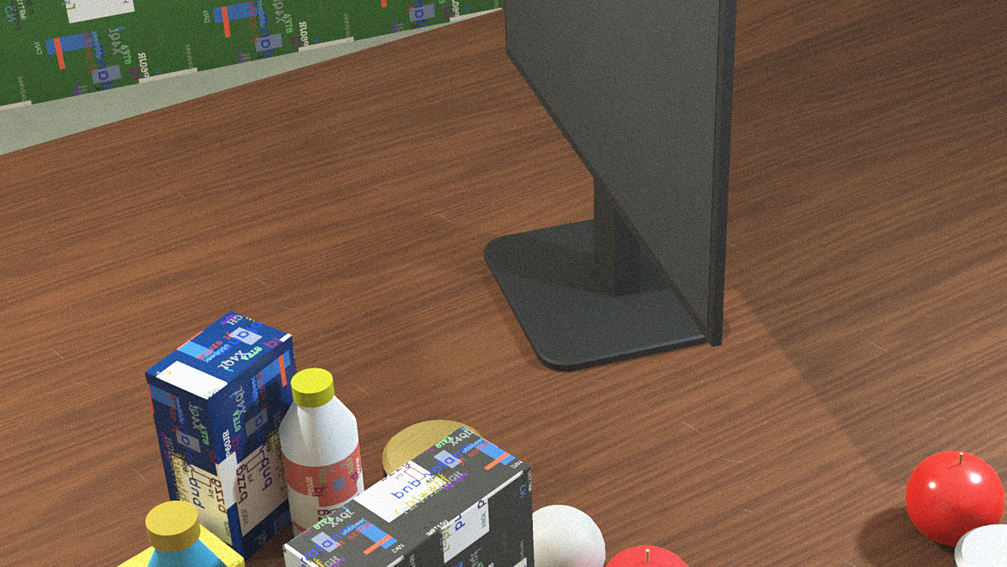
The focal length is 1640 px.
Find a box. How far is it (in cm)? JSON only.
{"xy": [227, 427], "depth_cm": 116.5}
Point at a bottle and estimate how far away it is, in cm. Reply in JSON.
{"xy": [319, 450], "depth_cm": 118.3}
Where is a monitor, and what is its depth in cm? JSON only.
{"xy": [644, 169], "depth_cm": 130.2}
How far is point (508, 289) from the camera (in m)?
1.505
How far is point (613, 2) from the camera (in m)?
1.298
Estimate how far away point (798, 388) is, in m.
1.381
